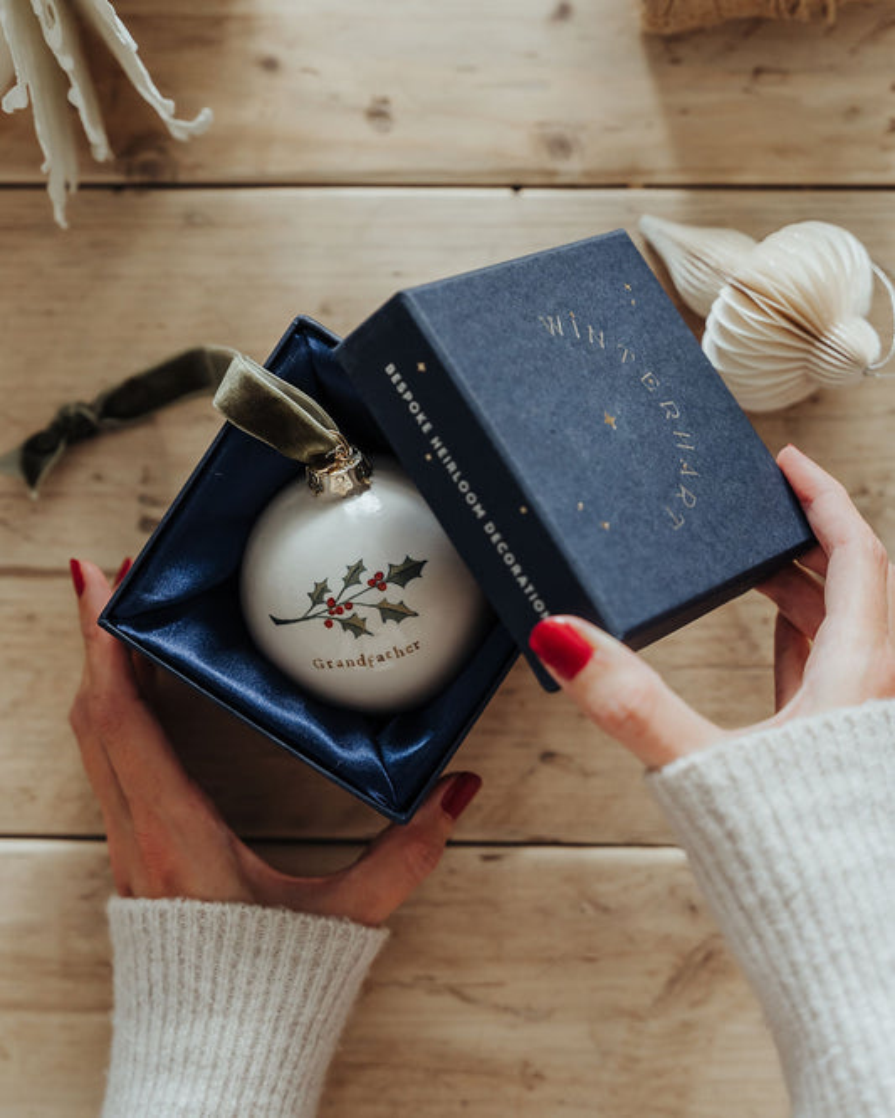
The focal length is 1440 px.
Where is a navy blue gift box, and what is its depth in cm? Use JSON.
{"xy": [509, 484], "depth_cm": 39.2}
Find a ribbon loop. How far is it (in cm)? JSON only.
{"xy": [277, 413], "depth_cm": 42.3}
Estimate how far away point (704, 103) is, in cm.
54.5
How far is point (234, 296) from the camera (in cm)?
54.3
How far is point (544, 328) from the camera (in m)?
0.414
